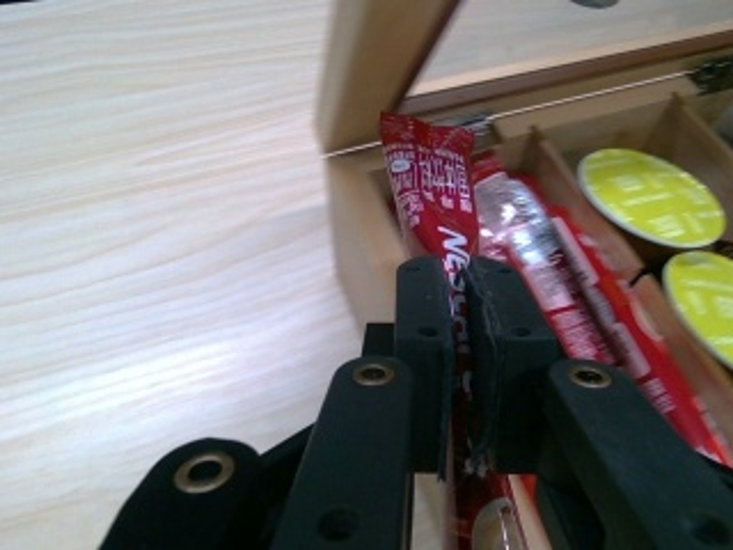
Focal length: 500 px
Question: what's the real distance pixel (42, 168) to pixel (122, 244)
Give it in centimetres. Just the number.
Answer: 7.2

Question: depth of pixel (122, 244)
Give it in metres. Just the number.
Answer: 0.251

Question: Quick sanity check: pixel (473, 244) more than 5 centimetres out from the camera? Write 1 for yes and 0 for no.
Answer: 1

